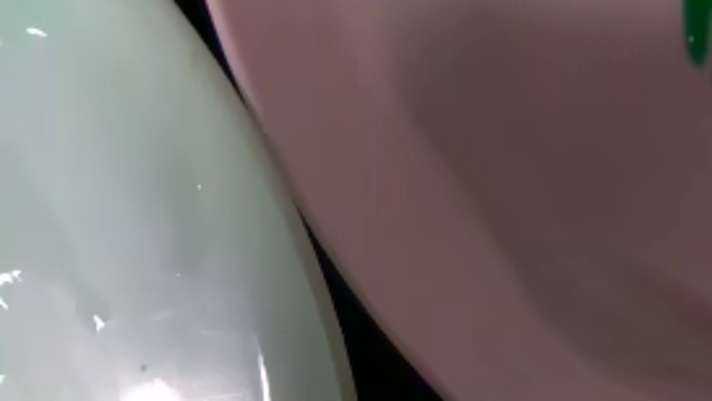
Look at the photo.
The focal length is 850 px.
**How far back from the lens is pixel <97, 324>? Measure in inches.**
roughly 4.1 inches

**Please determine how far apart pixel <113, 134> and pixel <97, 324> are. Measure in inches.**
roughly 0.9 inches

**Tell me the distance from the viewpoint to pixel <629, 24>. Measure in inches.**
roughly 3.4 inches

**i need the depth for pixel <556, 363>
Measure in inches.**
roughly 3.6 inches

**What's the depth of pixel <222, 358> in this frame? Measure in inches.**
roughly 3.9 inches

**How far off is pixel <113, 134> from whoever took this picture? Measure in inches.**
roughly 3.8 inches

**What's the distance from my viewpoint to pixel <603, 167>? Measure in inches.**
roughly 3.6 inches

